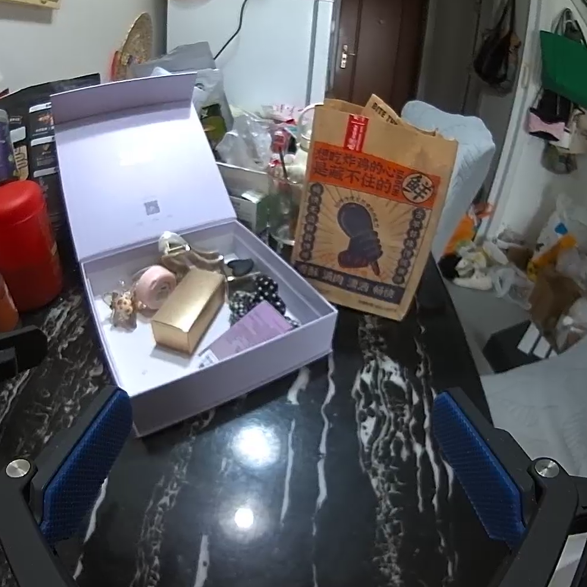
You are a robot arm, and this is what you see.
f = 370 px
To move the gold carton at pixel (192, 305) onto the spot where the brown paper bag at pixel (377, 174) is, which way and how far in camera left/right, up/down and forward/back?
a) left by 19.3 cm / down by 13.6 cm / back by 2.5 cm
b) right by 19.3 cm / up by 13.6 cm / back by 2.5 cm
c) right by 19.3 cm / down by 13.6 cm / back by 2.5 cm
d) left by 19.3 cm / up by 13.6 cm / back by 2.5 cm
b)
Is the brown paper bag at pixel (377, 174) thinner than 30 cm across?
a) No
b) Yes
b)
